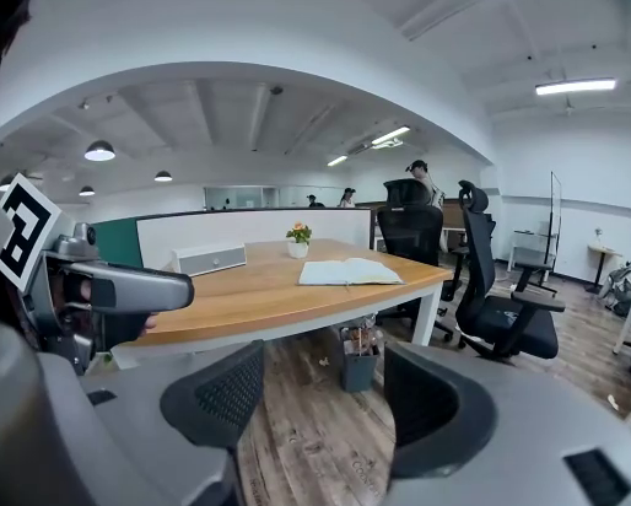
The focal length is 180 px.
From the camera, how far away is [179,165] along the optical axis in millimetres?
4425

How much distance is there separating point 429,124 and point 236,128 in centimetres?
465.6

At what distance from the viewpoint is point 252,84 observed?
270.0 centimetres

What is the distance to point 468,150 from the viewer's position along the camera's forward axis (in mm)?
2423

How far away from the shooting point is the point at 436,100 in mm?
1821

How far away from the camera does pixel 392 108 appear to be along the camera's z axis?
1.69 m

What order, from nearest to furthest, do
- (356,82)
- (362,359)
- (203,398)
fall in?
(203,398)
(362,359)
(356,82)

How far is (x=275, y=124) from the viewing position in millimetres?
4318

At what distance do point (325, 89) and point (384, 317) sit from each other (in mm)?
2244

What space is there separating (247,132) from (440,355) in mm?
5986

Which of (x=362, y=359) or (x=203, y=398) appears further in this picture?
(x=362, y=359)

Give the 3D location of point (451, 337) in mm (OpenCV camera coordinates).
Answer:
(1071, 670, 1195)

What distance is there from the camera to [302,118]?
406.7cm

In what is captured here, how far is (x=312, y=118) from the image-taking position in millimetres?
4041

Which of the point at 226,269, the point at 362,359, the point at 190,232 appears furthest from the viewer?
the point at 190,232

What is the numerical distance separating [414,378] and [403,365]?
10mm

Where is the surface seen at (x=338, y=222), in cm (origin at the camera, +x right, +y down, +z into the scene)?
(18.9, -25.0, 151.5)

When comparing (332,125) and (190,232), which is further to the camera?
(332,125)

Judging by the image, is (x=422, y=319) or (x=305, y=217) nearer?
(x=422, y=319)

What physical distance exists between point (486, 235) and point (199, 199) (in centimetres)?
616.3

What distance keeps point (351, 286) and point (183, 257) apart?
521 mm

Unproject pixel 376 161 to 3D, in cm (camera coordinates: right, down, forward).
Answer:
(198.5, -299.9, 551.8)

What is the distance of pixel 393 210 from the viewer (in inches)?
45.32
